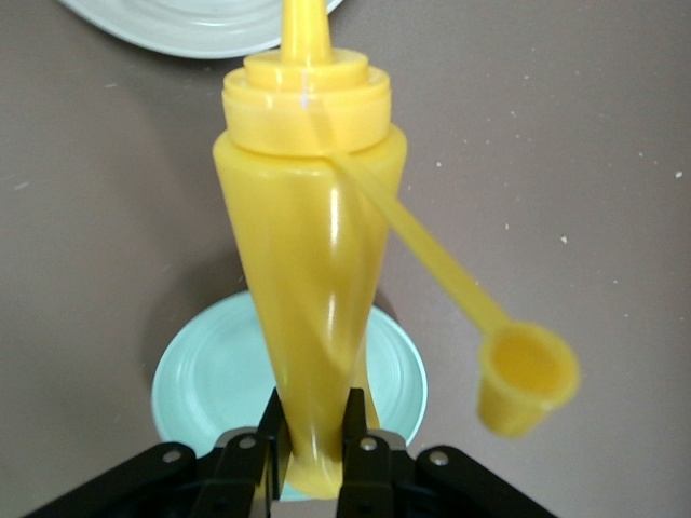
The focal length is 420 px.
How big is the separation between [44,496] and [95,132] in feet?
1.034

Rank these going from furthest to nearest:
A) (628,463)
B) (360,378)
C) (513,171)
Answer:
(628,463), (513,171), (360,378)

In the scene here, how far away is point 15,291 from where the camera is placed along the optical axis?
0.278 meters

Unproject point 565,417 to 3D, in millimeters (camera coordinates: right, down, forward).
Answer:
(194, 140, 371)

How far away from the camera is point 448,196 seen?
0.281 meters

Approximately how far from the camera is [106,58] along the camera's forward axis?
0.756 feet

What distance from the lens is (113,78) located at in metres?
0.234

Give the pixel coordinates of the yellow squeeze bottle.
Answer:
(308,271)

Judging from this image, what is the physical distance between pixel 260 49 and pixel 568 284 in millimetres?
269

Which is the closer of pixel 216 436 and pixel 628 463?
pixel 216 436

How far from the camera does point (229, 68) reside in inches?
9.38

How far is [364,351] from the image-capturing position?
5.84 inches

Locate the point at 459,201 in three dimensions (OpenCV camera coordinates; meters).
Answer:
(0.075, -0.040, 0.282)

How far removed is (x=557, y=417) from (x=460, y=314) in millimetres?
151

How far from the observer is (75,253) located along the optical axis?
27.1 centimetres

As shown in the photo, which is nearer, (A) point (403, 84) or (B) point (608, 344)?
(A) point (403, 84)

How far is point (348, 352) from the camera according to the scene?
0.112 m

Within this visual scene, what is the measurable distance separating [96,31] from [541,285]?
12.97 inches
